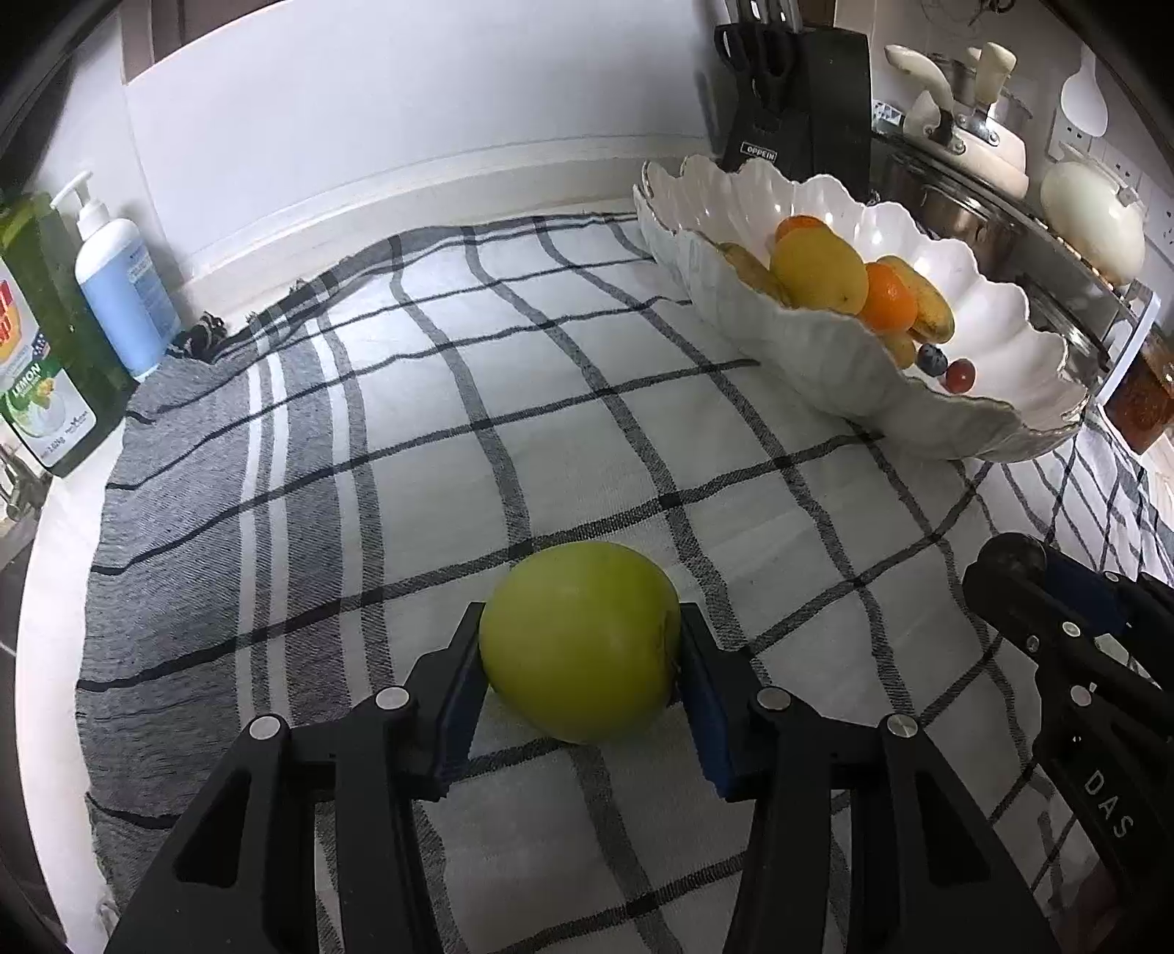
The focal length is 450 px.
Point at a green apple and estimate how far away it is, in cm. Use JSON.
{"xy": [580, 630], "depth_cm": 8.5}
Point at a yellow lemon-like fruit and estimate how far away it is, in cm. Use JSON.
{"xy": [817, 266], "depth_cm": 18.4}
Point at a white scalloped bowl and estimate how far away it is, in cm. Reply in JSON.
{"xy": [743, 203], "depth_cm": 25.6}
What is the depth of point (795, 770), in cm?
5.7
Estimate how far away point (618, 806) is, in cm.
10.2
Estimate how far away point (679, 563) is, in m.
0.14
